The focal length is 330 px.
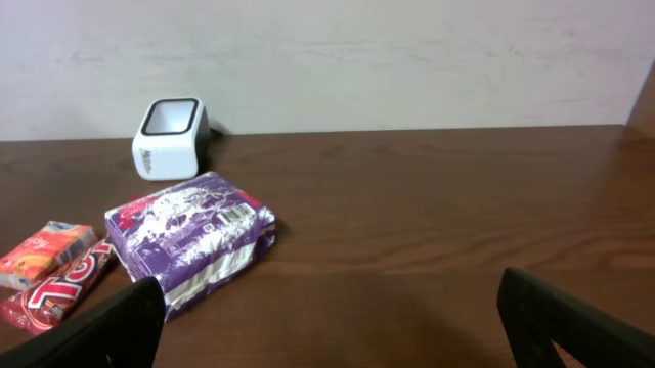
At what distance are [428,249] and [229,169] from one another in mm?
311

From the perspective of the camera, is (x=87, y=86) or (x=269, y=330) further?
(x=87, y=86)

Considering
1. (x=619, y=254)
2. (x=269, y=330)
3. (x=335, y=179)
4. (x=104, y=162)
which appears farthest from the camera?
(x=104, y=162)

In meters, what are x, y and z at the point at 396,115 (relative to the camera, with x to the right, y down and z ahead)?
(0.130, -0.122, 0.597)

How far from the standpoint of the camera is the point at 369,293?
296 mm

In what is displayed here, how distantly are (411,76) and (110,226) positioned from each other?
485mm

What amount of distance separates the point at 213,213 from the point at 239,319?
0.095 metres

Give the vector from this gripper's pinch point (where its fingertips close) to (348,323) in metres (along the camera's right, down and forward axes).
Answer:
(0.020, 0.080, 0.175)

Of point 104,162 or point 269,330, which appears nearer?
point 269,330

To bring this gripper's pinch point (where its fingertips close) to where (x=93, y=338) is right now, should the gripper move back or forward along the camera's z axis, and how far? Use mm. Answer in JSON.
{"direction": "back", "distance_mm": 30}

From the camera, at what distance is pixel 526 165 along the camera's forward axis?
482mm

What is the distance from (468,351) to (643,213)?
1.006 feet

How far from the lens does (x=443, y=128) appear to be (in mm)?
607

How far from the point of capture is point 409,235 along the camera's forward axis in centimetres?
35.9

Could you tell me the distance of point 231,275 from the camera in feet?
0.993

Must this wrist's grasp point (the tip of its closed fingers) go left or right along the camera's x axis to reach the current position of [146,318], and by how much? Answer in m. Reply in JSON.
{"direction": "left", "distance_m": 0.045}

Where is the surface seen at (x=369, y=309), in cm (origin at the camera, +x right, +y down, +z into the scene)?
(3.9, 10.8, 28.2)

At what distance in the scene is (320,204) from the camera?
0.415m

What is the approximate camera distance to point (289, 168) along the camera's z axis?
0.499m

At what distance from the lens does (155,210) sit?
1.005 feet

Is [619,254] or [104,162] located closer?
[619,254]

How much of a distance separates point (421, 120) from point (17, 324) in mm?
587

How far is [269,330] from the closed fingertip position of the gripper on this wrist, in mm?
197

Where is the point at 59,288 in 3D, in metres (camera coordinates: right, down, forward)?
(-0.227, 0.091, 0.282)

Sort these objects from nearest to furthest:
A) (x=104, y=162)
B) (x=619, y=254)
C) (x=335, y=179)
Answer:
(x=619, y=254) → (x=335, y=179) → (x=104, y=162)

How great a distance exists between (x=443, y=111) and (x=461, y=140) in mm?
67

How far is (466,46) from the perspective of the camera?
537 mm
